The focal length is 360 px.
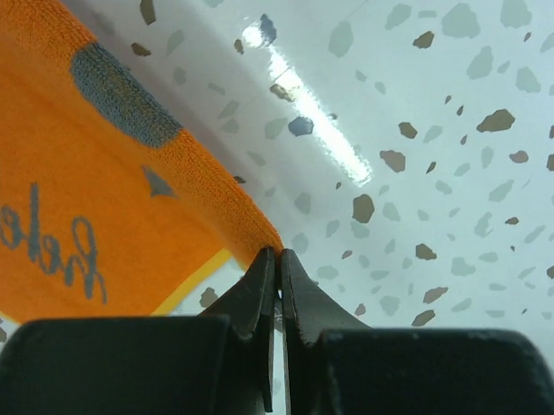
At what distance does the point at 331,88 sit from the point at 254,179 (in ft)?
0.24

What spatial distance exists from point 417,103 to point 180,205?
16.0cm

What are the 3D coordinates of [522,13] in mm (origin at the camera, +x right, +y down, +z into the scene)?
(144, -114, 207)

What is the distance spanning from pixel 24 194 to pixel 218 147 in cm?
12.0

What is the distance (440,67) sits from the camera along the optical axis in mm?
215

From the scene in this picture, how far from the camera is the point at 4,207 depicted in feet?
0.71

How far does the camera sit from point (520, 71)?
0.720 feet

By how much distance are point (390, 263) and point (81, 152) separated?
0.714 feet

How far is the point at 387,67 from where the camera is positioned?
8.36 inches

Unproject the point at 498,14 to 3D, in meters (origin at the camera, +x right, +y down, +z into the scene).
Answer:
(0.129, -0.113, 0.207)

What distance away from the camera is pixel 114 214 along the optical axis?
8.78 inches

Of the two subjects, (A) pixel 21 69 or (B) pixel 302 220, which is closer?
(A) pixel 21 69

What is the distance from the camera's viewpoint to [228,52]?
0.665 feet

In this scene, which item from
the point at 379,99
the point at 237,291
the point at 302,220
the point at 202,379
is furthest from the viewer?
the point at 302,220

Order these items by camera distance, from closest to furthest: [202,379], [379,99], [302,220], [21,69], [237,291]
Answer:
[202,379]
[237,291]
[21,69]
[379,99]
[302,220]

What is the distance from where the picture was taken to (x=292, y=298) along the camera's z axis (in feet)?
0.30

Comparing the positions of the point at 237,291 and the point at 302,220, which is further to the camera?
the point at 302,220

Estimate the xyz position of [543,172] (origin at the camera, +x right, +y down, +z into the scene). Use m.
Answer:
(0.187, -0.024, 0.245)

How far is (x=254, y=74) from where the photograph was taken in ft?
0.68

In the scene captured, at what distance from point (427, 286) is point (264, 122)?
175 mm

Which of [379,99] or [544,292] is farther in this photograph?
[544,292]

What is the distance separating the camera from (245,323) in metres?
0.07

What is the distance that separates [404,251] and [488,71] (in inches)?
5.05
